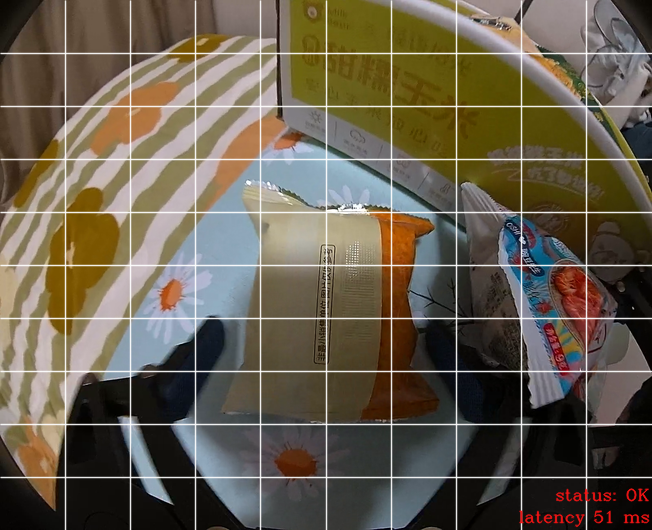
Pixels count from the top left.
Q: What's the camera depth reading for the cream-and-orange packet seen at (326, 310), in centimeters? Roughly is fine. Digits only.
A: 9
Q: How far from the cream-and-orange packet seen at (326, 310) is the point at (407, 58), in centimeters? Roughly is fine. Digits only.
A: 11
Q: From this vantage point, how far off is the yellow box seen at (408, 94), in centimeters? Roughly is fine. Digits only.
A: 10
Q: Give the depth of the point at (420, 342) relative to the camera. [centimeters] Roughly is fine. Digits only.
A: 13
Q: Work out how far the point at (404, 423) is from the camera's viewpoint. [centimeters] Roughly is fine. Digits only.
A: 11
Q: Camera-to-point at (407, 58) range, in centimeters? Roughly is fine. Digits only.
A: 8
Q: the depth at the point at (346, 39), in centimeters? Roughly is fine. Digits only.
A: 9
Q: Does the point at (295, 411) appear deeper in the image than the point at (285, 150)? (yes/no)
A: No.
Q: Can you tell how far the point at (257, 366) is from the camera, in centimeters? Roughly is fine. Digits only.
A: 9
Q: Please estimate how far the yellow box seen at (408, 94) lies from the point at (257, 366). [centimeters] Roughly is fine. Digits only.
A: 14
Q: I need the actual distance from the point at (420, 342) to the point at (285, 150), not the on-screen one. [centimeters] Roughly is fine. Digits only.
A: 17
